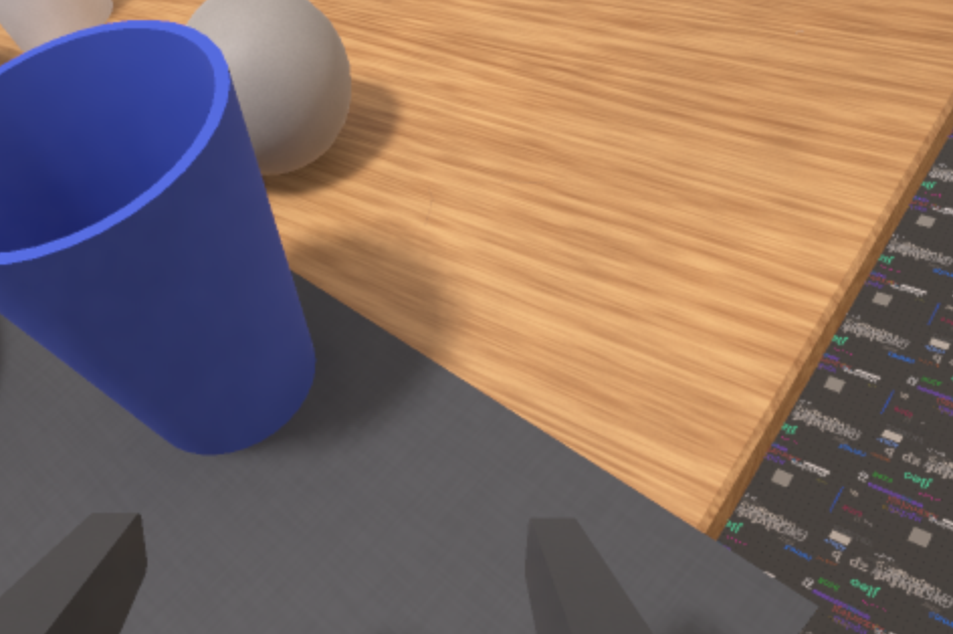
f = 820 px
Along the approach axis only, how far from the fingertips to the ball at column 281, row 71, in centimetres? 15.3 cm
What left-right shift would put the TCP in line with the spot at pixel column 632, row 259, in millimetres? 75 mm right
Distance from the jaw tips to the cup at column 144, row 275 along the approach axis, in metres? 0.046 m
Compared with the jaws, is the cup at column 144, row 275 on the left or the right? left
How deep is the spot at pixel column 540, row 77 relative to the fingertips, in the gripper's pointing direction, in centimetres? 19.6 cm
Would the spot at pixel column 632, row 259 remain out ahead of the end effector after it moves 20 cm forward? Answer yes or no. no
